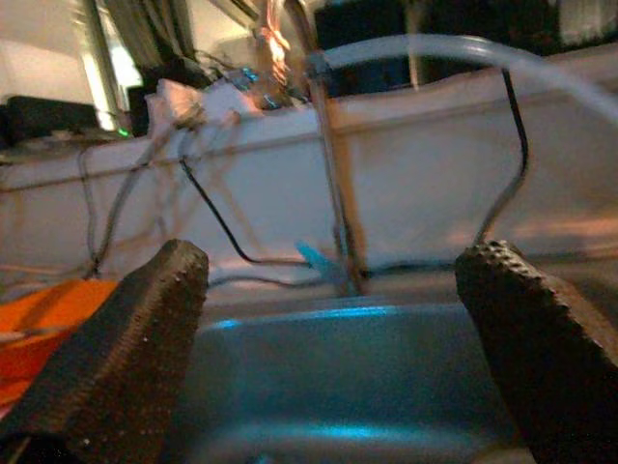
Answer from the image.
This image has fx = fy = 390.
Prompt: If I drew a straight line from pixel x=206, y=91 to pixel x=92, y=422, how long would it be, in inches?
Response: Straight line: 18.2 in.

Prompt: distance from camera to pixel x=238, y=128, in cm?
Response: Close to 46.8 cm.

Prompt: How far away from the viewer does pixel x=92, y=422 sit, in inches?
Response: Looks like 2.1 in.

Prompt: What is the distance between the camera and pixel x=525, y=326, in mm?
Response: It's roughly 73 mm from the lens.

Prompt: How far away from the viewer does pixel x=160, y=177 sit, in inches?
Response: About 20.9 in from the camera.

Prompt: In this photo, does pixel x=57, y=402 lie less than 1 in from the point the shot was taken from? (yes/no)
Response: no

